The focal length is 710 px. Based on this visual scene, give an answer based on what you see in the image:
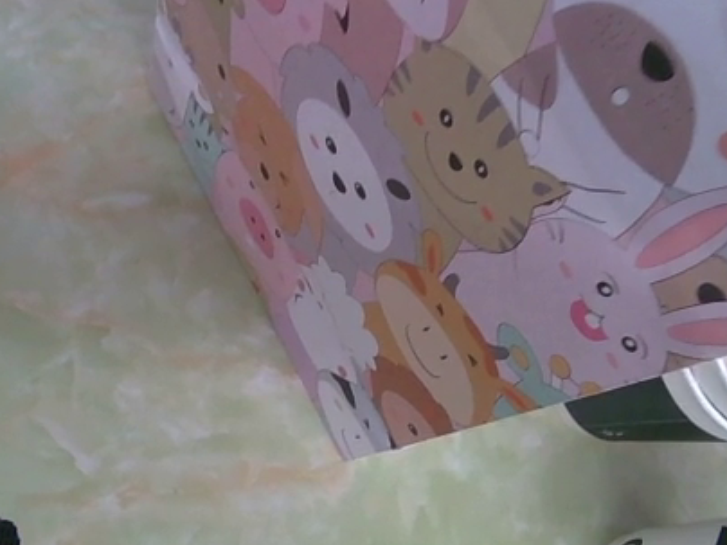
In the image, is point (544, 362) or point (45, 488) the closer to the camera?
point (544, 362)

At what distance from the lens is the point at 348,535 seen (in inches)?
12.51

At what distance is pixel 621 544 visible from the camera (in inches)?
13.72

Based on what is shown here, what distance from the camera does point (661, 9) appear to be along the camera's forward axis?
11.1cm

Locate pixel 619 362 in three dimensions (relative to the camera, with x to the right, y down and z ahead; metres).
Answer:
(0.055, 0.019, 0.151)

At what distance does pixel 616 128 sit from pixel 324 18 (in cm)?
9.3

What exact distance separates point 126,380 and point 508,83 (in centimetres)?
22.7

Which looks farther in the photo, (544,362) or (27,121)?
(27,121)

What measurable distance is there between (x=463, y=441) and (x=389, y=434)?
9.1 centimetres

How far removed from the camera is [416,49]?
0.164 meters

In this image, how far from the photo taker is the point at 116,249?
1.062 ft

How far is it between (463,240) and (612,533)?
0.257 meters

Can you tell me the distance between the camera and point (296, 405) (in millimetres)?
329

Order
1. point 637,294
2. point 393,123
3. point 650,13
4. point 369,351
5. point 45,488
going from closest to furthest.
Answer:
point 650,13 → point 637,294 → point 393,123 → point 369,351 → point 45,488

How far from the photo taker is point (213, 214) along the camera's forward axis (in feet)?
1.132

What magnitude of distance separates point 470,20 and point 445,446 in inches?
9.66

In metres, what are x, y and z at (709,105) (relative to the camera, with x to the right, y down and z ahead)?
(0.054, -0.026, 0.111)

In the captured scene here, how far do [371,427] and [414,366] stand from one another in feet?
0.205

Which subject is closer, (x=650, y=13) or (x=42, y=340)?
(x=650, y=13)

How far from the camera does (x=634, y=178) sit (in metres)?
0.129

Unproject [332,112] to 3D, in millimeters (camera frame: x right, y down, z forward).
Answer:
(-9, -46, 207)

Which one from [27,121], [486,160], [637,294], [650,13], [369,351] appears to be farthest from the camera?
[27,121]

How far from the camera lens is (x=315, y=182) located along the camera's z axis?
9.25 inches
